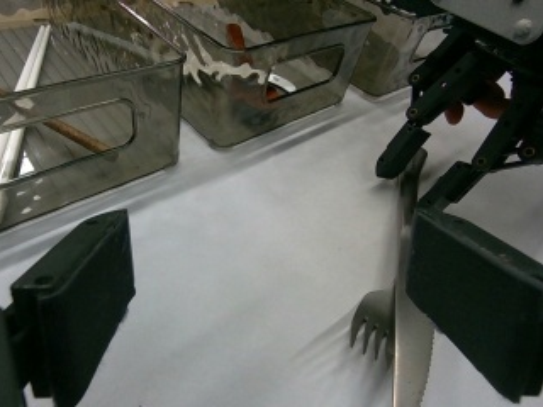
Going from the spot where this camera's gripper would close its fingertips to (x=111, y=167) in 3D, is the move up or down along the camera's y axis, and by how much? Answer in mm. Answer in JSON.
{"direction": "up", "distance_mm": 29}

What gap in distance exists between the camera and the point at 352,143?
0.308 metres

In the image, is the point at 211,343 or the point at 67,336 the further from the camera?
the point at 211,343

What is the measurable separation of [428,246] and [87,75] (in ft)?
1.019

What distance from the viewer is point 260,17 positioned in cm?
40.7

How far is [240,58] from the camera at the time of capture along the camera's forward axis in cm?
21.8

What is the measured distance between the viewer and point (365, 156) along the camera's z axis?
29.9 cm

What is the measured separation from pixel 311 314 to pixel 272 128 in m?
0.155

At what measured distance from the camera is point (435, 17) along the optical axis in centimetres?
33.3

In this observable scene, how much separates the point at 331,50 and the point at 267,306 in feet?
0.694

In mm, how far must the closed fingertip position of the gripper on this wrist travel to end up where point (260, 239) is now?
107

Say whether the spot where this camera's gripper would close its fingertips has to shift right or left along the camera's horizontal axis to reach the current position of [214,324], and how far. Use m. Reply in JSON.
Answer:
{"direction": "left", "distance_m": 0.028}

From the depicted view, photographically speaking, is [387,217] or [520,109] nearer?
[520,109]

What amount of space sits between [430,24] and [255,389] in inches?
12.96

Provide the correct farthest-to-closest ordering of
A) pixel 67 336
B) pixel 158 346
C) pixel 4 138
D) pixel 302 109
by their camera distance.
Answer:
pixel 302 109 → pixel 4 138 → pixel 158 346 → pixel 67 336

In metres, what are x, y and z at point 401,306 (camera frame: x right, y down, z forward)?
(0.065, 0.052, 0.191)

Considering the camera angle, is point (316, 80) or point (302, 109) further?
point (316, 80)

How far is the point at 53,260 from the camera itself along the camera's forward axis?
71mm

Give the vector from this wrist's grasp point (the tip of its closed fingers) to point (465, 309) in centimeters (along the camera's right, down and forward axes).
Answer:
(3.9, 1.4, -3.8)

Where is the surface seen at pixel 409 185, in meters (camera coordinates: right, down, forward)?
(0.100, -0.013, 0.276)

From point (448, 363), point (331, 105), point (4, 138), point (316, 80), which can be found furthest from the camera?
point (316, 80)

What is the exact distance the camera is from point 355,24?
27.9cm

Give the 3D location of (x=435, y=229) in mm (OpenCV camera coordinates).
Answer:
(35, 6, 83)

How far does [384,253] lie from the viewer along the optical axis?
0.762 feet

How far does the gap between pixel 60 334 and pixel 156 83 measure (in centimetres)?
15.7

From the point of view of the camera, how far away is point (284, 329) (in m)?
0.184

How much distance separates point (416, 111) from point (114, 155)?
191mm
